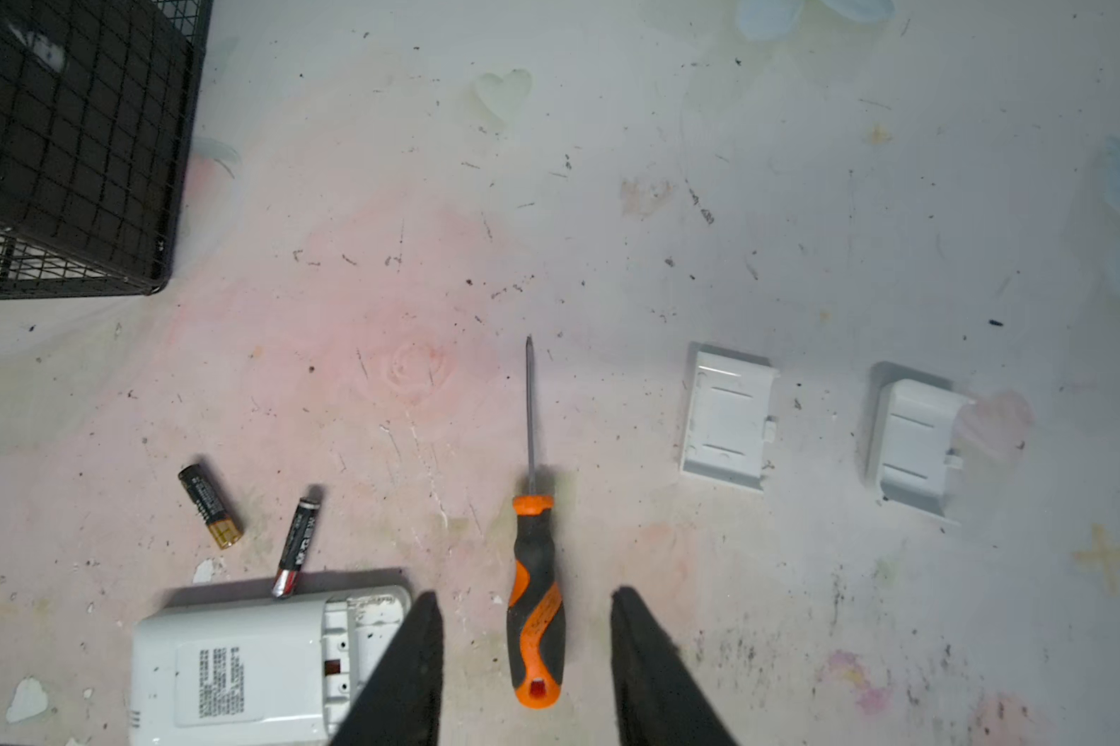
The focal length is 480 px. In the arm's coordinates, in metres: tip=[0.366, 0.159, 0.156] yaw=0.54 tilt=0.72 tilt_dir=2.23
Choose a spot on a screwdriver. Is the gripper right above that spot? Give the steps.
Screwdriver: pixel (534, 599)
Going straight down, the gripper lands at: (545, 533)
Gap right in the picture: about -0.005 m
Gap up in the picture: about -0.025 m
Picture right, in the arm's axes = (cos(yaw), sin(yaw)) = (cos(0.54), sin(0.54)) = (0.858, 0.514)
Picture up, in the arm's axes = (-sin(yaw), cos(yaw)) = (-0.514, 0.858)
Move = gap right * picture right + gap up * picture up = -0.005 * (0.858, 0.514) + (-0.025) * (-0.514, 0.858) = (0.009, -0.024) m
New position = tip + move = (0.366, 0.159) + (0.009, -0.024) = (0.375, 0.135) m
Distance to move = sqrt(0.009^2 + (-0.024)^2) = 0.026 m
Lined up (within 0.02 m)? 0.026 >= 0.02, so no
